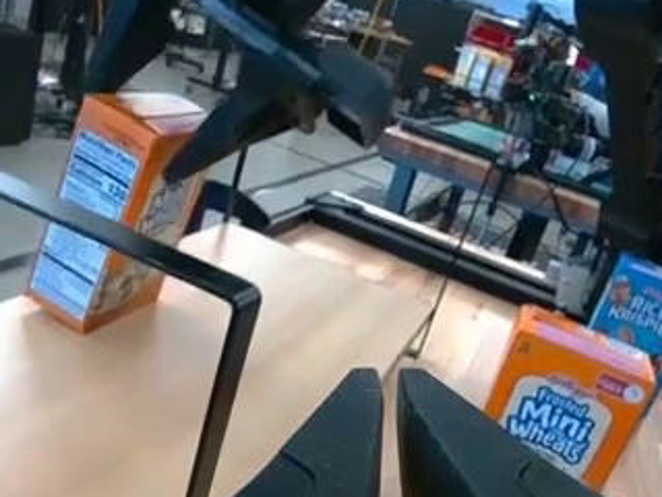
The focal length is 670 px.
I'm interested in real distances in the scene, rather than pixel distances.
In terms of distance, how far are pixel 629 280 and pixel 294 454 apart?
57.5cm

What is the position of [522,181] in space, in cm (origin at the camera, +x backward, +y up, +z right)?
(-185.3, 18.3, 52.7)

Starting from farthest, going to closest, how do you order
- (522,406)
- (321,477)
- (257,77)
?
(522,406) > (257,77) > (321,477)

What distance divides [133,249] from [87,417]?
0.181 metres

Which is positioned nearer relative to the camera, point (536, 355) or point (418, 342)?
point (536, 355)

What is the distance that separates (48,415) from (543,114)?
1.811 m

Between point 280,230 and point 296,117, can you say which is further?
point 280,230

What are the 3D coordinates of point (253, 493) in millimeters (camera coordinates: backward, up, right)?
(-63, -24, -7)

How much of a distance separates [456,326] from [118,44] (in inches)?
17.00

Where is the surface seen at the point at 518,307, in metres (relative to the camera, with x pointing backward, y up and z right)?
(-0.767, -0.068, 0.215)

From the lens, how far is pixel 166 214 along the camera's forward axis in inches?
14.08

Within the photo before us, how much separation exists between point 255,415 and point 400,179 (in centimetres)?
168.7

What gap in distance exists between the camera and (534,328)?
0.346 metres

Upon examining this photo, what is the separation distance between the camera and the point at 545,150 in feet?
6.180

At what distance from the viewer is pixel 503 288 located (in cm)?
78.0

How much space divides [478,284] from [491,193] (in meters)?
1.154

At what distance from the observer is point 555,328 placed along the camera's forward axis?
35.2 cm

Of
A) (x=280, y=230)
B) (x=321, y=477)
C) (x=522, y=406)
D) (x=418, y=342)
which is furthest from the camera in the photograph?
(x=280, y=230)

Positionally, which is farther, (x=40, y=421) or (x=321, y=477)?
(x=40, y=421)

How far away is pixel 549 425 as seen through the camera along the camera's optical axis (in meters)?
0.346

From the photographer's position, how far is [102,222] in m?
0.154

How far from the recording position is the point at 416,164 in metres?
1.947

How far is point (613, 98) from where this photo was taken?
0.583m
